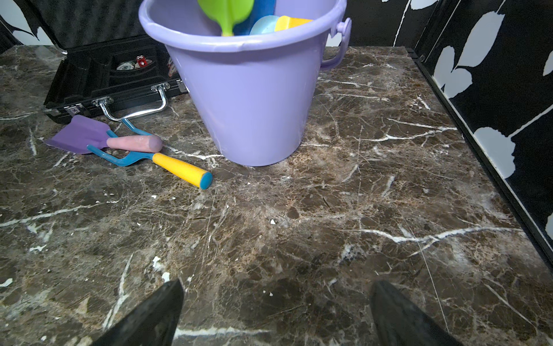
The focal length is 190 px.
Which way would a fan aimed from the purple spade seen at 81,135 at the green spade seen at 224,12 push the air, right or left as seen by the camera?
right

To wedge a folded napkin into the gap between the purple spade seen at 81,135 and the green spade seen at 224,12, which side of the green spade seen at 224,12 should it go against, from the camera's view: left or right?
left

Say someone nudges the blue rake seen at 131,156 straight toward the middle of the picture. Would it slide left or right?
right

